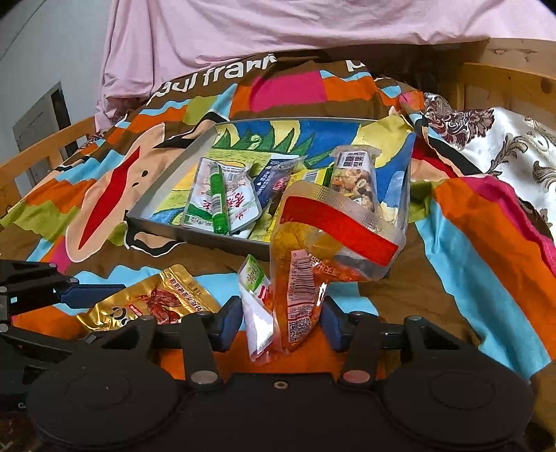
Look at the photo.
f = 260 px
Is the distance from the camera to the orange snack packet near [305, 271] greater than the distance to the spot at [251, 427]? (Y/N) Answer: Y.
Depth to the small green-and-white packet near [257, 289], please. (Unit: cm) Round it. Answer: 14 cm.
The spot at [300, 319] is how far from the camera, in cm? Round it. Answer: 12 cm.
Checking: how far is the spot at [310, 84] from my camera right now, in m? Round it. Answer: 0.43 m.
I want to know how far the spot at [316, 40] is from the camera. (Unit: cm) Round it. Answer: 46 cm.
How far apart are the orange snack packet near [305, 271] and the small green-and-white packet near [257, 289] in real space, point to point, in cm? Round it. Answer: 3 cm.
